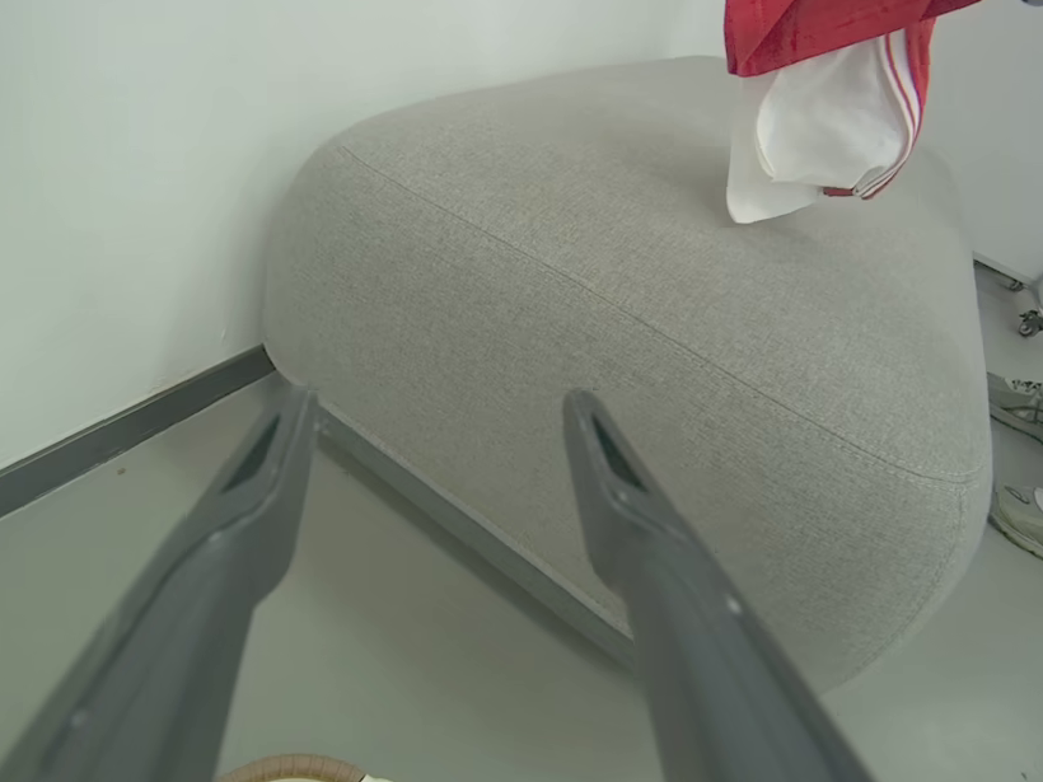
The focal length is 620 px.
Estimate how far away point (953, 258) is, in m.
0.547
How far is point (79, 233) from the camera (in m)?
0.441
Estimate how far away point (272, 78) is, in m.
0.499
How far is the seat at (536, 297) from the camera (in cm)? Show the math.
Actual size: about 52.8 cm
Opposite edges: (290, 185), (989, 505)
Size in pixels = sqrt((989 - 290)^2 + (505 - 185)^2) = 769 px
Distance = focal length * actual size / size in pixels = 620 * 52.8 / 769 = 42.6 cm
